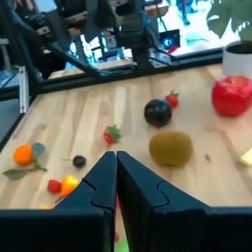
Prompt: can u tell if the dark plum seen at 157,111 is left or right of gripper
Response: Going by the photo, right.

